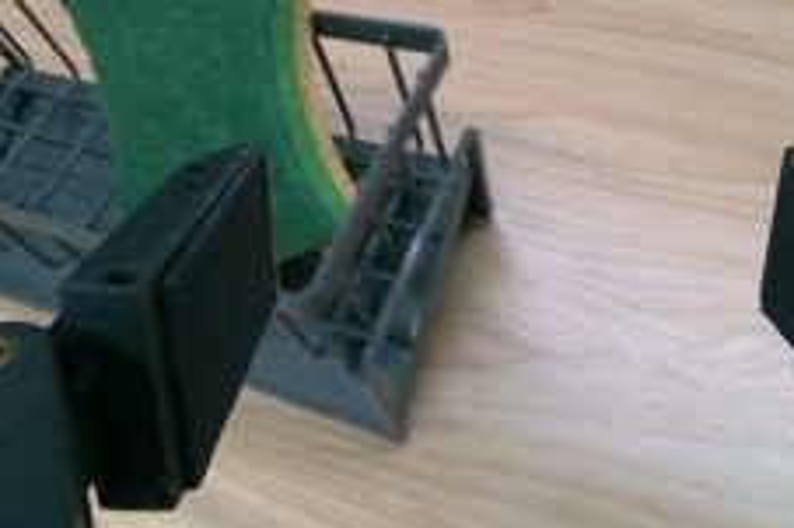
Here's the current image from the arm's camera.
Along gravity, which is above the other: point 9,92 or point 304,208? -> point 304,208
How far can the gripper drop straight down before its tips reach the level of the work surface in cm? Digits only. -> 16.1
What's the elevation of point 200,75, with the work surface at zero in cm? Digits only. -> 10.8
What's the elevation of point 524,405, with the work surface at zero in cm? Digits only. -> 0.0
